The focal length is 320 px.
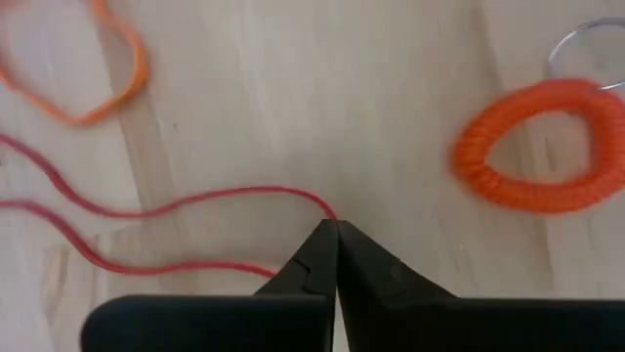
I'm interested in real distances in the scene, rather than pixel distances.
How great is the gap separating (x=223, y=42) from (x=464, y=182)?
0.332 ft

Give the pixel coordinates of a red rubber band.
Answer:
[163,210]

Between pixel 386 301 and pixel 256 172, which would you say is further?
pixel 256 172

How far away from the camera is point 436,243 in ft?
0.371

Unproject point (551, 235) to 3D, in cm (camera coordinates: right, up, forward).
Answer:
(8.6, -2.0, 11.1)

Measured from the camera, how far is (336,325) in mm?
114

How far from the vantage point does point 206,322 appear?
0.034m

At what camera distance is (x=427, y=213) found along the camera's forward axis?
0.372 feet

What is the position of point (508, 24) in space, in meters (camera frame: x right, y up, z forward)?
(0.071, 0.055, 0.112)

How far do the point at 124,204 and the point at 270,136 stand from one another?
6.1 cm

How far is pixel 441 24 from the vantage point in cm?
11.3

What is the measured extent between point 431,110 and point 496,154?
1.10 inches

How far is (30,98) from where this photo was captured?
119 mm

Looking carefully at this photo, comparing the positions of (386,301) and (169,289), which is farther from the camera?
(169,289)

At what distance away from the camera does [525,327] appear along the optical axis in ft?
0.111

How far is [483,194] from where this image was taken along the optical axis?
0.107m

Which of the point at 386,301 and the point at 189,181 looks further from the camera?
the point at 189,181
